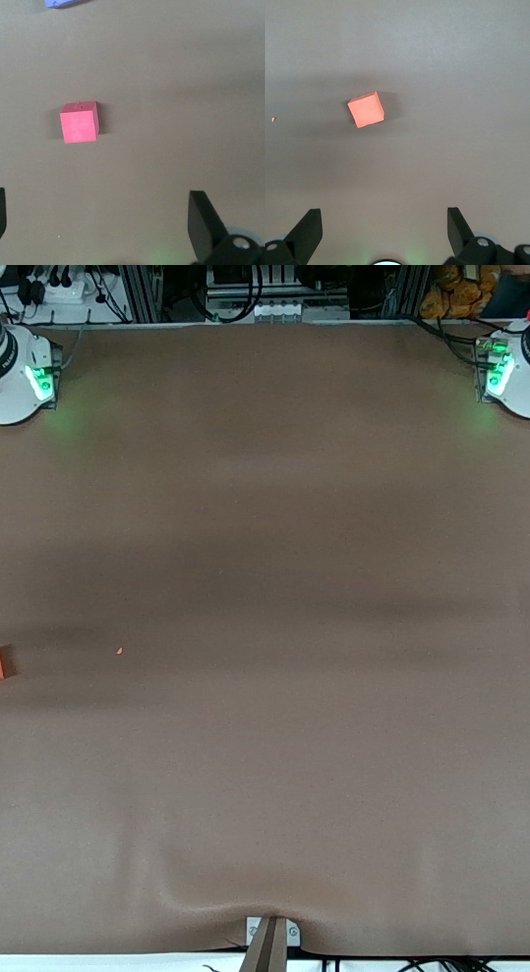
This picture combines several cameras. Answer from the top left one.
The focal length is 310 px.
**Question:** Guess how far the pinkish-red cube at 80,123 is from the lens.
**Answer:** ~56.3 centimetres.

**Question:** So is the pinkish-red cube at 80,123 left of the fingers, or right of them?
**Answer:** Left.

